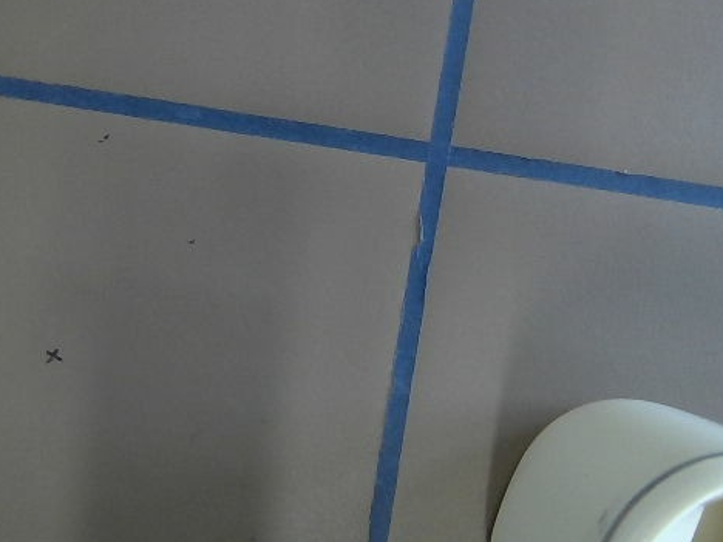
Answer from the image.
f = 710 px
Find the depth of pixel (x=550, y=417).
34.9 cm
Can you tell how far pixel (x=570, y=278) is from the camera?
34.8 cm
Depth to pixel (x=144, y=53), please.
34.0 cm
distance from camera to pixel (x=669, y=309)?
35.0 cm
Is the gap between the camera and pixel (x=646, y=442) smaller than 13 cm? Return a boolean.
false
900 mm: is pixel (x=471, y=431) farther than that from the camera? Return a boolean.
false
